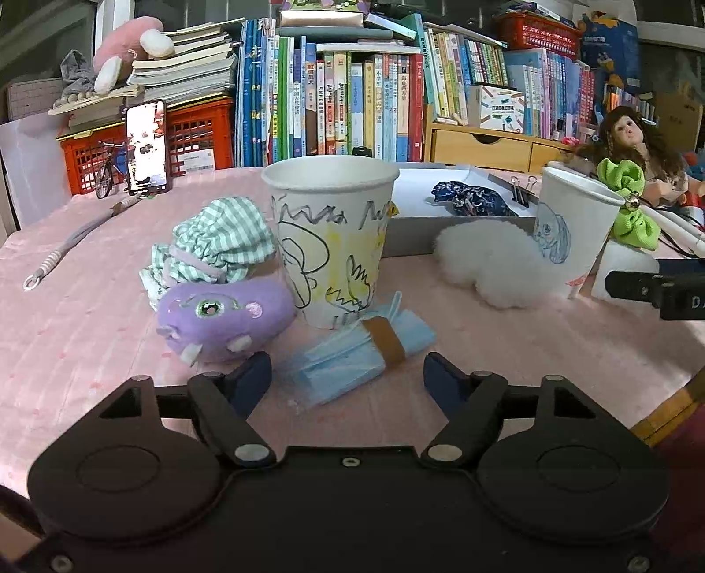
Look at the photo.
So how far away from us is the drawn-on paper cup at [331, 238] in this picture? Use cm. Number only. 15.6
Which one's further back, the surface at [398, 481] or the grey tray at [414, 229]? grey tray at [414, 229]
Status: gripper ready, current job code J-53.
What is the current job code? J-53
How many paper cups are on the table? Two
What depth does the camera see the green checked cloth at [220, 247] at? Use cm. Number only. 18.6
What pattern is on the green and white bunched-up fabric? A checked pattern
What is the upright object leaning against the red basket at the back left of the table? It is a smartphone with its screen lit up.
The purple plush toy at [225, 318] and the phone at [146, 146]: which is further from the camera? phone
